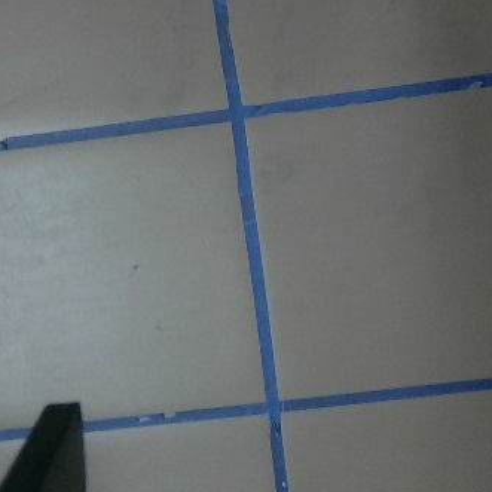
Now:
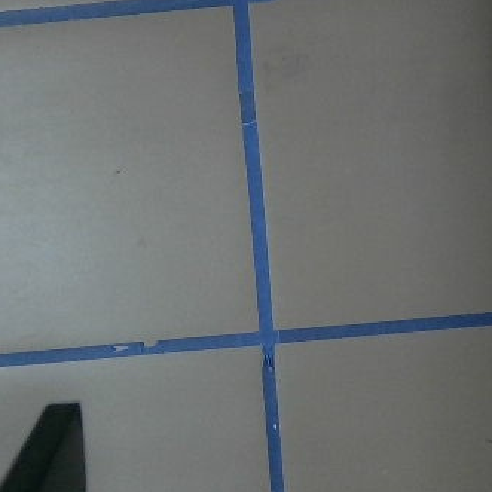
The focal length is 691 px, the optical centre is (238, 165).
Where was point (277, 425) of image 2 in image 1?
[285, 483]
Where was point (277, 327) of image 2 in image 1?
[281, 398]
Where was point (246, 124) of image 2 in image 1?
[247, 222]
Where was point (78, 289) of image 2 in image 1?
[104, 369]
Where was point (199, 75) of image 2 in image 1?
[204, 181]
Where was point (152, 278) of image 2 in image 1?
[169, 358]
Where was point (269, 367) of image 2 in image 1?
[276, 433]
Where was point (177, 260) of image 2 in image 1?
[191, 342]
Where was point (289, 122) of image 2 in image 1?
[284, 220]
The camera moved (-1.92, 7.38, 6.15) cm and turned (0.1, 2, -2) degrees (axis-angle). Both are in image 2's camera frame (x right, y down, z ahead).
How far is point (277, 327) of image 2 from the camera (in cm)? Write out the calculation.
In image 1: (281, 398)
Lens distortion: small
With the camera's turn undone = (281, 398) rotated by (-0.1, -2, 2) degrees = (249, 400)
Disparity in y = 400 - 327 = 73 px
Pixels from centre = 400 - 165 = 235 px
Depth = (focal length * move down - pixels from centre * move ahead) / disparity = (691 * 7.38 - 235 * 6.15) / 73 = (5099.58 - 1445.25) / 73 = 3654.33 / 73 = 50.1 cm
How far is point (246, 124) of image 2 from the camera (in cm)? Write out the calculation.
In image 1: (247, 222)
Lens distortion: small
With the camera's turn undone = (247, 222) rotated by (-0.1, -2, 2) degrees = (221, 223)
Disparity in y = 223 - 124 = 99 px
Pixels from centre = 223 - 165 = 58 px
Depth = (focal length * move down - pixels from centre * move ahead) / disparity = (691 * 7.38 - 58 * 6.15) / 99 = (5099.58 - 356.7) / 99 = 4742.88 / 99 = 47.9 cm
